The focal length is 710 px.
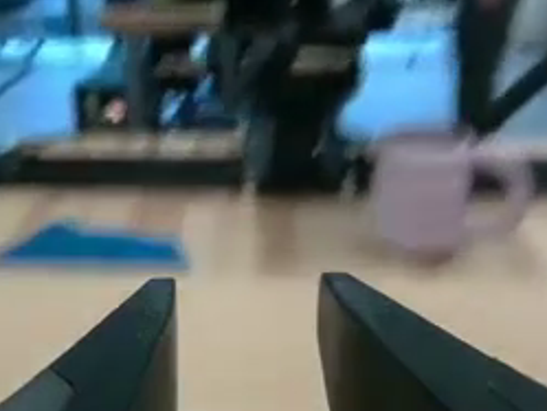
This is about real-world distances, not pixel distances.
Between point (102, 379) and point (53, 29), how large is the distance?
4.136m

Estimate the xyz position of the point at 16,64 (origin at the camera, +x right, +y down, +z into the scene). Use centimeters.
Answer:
(-150.7, -82.2, 397.9)

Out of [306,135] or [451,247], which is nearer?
[451,247]

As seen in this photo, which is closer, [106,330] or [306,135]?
[106,330]

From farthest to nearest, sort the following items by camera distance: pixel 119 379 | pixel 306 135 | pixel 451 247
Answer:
pixel 306 135
pixel 451 247
pixel 119 379

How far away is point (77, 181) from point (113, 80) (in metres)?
1.638

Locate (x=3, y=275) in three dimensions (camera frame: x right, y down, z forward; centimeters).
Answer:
(-13.7, 3.6, 34.5)

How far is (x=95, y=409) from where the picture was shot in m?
0.064

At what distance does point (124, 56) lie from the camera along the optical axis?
207.9 cm

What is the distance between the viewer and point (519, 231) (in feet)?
2.437

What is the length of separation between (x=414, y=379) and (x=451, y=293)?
0.952 feet

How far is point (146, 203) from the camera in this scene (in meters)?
0.786

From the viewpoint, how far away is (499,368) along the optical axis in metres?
0.078

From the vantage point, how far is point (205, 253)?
684 millimetres

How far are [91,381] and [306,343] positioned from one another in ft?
0.787

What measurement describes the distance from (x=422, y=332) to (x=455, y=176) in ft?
1.928

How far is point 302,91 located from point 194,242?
0.186 meters

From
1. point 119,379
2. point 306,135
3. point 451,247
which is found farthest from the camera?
point 306,135

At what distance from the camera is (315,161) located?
0.803m

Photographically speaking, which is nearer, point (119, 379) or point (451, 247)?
point (119, 379)

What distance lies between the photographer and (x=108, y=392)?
67 mm

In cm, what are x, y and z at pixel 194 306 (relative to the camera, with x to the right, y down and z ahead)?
(-3.8, 4.7, 32.8)

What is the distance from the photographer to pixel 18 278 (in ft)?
1.130
